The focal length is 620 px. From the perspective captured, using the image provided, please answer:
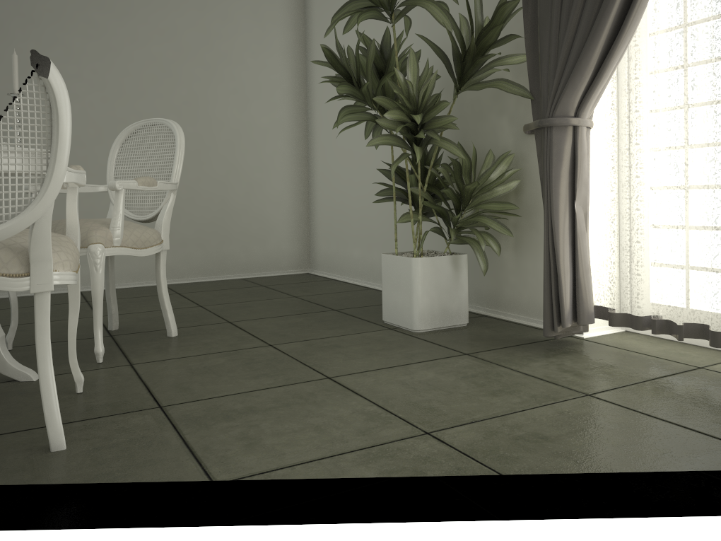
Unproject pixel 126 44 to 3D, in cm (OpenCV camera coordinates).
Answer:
(-176, -169, 455)

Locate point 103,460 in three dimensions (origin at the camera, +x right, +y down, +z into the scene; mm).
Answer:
(-639, 470, 1603)

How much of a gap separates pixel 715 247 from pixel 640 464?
39.4 inches

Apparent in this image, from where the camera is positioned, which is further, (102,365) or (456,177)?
(456,177)

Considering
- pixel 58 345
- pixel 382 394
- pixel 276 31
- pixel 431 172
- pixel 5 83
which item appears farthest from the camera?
pixel 276 31

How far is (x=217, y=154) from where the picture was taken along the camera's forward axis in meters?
4.96

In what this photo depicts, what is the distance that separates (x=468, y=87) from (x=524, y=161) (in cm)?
49

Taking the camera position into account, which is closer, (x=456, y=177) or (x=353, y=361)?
(x=353, y=361)

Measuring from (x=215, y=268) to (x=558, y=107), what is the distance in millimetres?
3339

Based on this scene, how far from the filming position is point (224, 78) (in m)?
4.93

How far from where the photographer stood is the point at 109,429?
1.81m

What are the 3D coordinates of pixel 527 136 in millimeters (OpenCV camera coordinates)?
(822, -655, 3021)

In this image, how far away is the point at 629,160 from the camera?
2.47 metres

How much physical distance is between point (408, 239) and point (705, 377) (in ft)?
6.94

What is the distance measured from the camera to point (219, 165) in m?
4.98

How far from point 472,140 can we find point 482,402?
1.82 m

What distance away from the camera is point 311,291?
4367 mm

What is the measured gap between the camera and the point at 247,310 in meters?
3.65

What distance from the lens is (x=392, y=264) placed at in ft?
10.2

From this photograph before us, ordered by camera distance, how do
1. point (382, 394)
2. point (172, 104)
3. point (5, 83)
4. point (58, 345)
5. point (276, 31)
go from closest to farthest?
point (382, 394) → point (58, 345) → point (5, 83) → point (172, 104) → point (276, 31)

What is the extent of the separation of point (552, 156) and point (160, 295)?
187cm

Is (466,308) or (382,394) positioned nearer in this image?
(382,394)

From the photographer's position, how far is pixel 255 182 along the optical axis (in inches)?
202
